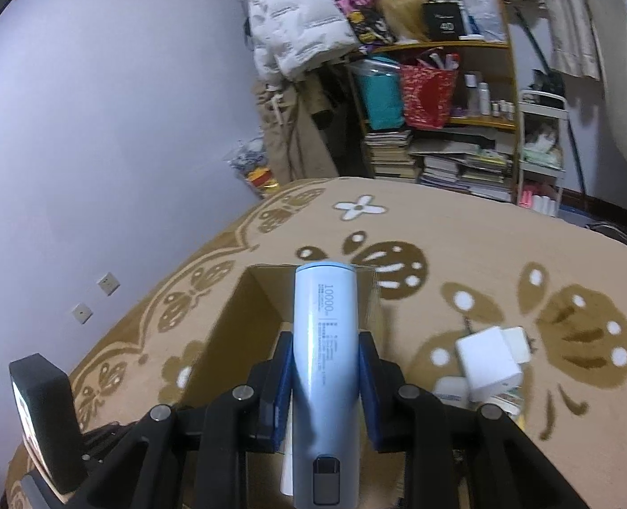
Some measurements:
Between the box at pixel [241, 326] and pixel [461, 64], which is nearer the lens? -> box at pixel [241, 326]
Between the white charger cube at pixel [489, 361] and pixel [354, 308], which is nearer the lens? -> pixel [354, 308]
Between the light blue power bank at pixel [323, 375] and pixel [550, 293], which is nearer the lens? -> light blue power bank at pixel [323, 375]
Between pixel [350, 109] and pixel [441, 250], which is nearer the lens? -> pixel [441, 250]
Between pixel [447, 311] and pixel [281, 177], which is nearer the lens? -> pixel [447, 311]
Not the pixel distance, the real one: how far is the white charger cube at pixel [489, 361] from the box at pixel [241, 326]? Use metres. Leave out the unit. -> 0.245
Between pixel [447, 311] and the light blue power bank at pixel [323, 375], what's the distance? Use metres. Leave out the unit. -> 0.260
